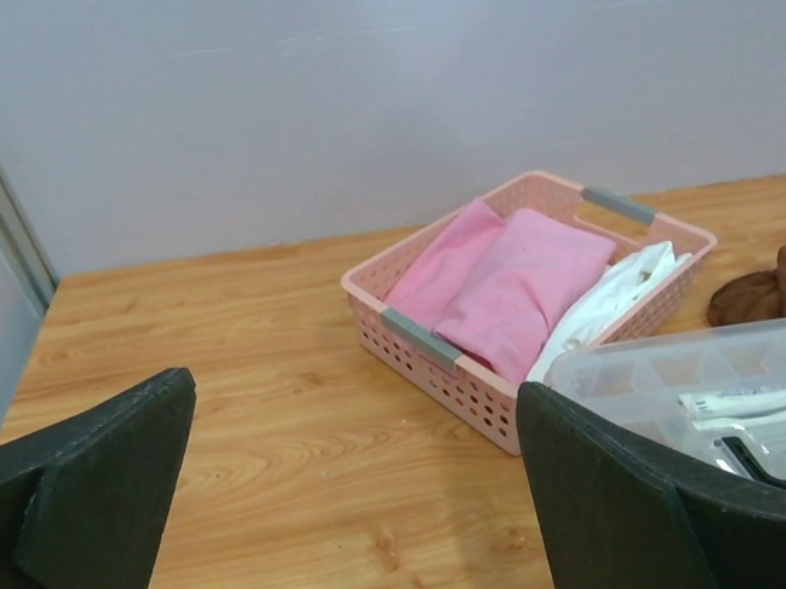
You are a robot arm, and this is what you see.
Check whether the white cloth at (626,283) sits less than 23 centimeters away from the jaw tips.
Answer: No.
